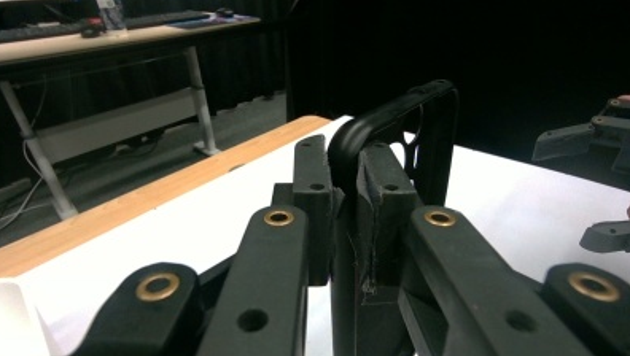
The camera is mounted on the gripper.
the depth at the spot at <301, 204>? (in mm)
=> around 84 mm
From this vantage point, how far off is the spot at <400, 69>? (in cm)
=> around 134 cm
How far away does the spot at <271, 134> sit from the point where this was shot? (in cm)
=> around 67 cm
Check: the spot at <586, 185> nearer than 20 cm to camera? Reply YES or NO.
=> NO
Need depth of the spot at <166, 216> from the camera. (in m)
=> around 0.42 m
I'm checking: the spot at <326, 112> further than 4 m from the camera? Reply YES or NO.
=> NO
